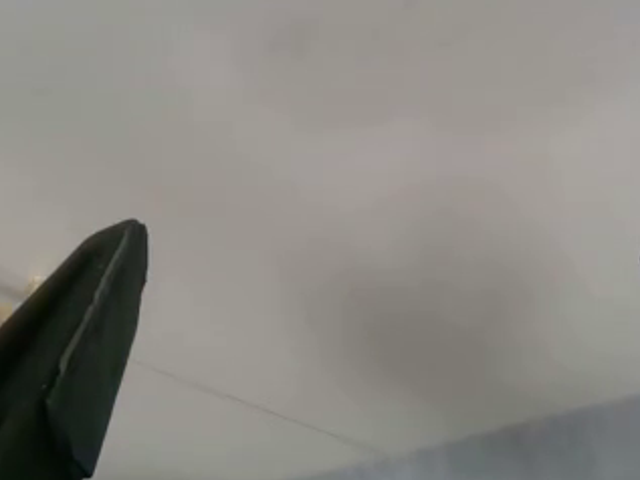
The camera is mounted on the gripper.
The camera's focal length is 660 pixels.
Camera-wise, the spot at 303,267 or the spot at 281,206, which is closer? Looking at the spot at 303,267 and the spot at 281,206, the camera sits closer to the spot at 281,206.
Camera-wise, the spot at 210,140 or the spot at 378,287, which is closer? Looking at the spot at 210,140 and the spot at 378,287, the camera sits closer to the spot at 210,140.
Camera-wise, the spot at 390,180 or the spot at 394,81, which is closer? Looking at the spot at 390,180 and the spot at 394,81, the camera sits closer to the spot at 394,81.
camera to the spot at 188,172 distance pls The distance from the camera to the spot at 188,172 is 25.8 centimeters.
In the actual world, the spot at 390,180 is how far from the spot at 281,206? In the real scene, the spot at 390,180 and the spot at 281,206 are separated by 4.8 centimeters, point to point.
